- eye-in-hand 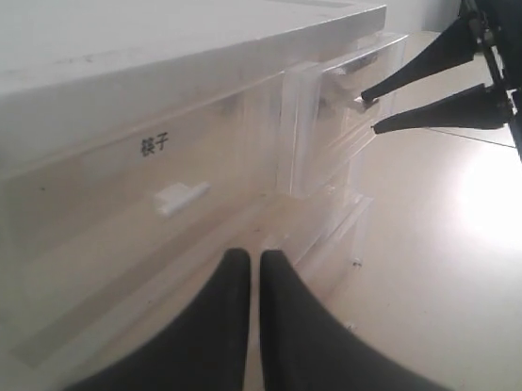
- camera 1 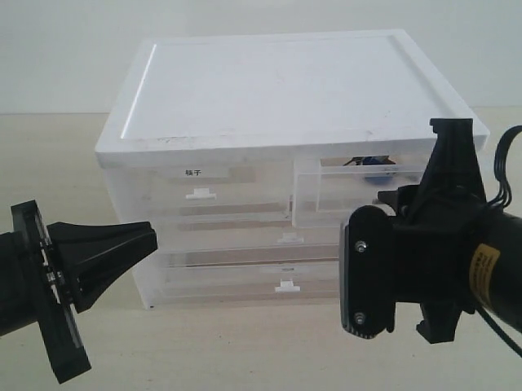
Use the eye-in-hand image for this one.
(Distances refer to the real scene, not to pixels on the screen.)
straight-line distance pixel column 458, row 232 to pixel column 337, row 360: 18.9 inches
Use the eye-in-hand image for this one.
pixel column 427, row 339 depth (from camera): 14.4 inches
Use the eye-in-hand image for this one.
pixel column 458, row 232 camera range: 19.7 inches
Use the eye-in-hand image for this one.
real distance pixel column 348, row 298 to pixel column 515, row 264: 7.0 inches
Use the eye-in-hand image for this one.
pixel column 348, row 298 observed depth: 15.9 inches
